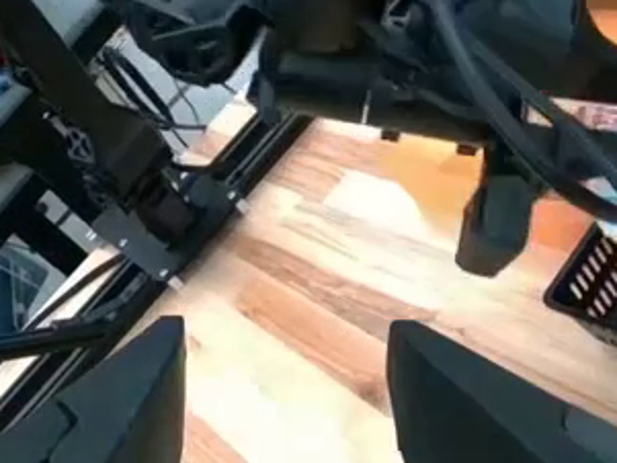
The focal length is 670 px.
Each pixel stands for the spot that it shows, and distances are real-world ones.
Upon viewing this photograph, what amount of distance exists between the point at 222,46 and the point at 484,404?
284mm

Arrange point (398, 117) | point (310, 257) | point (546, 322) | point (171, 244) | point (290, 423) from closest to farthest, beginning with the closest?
1. point (398, 117)
2. point (546, 322)
3. point (290, 423)
4. point (310, 257)
5. point (171, 244)

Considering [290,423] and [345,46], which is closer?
[345,46]

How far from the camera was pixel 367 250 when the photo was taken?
0.575 m

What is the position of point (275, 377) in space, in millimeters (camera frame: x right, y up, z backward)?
(-28, -118, -535)

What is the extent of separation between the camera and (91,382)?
0.079 meters

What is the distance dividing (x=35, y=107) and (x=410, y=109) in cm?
79.8

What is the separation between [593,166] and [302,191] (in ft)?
1.268

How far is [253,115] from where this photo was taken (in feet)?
2.630

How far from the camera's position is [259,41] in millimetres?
343

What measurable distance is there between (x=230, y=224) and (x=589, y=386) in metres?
0.398

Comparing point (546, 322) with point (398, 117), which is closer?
point (398, 117)

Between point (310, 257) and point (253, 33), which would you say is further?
point (310, 257)

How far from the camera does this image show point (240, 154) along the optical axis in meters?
0.763

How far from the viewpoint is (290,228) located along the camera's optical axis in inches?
25.63

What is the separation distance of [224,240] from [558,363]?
36.6cm

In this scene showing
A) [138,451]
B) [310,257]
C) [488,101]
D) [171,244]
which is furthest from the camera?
[171,244]

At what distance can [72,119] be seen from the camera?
0.567m

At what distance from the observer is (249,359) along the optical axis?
56.3 centimetres

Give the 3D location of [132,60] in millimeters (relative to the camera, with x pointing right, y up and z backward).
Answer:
(-411, 396, -1503)

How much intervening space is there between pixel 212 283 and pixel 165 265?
62 mm

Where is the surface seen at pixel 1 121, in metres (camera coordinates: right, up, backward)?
(-0.463, 0.165, -0.950)

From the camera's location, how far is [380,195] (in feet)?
2.008
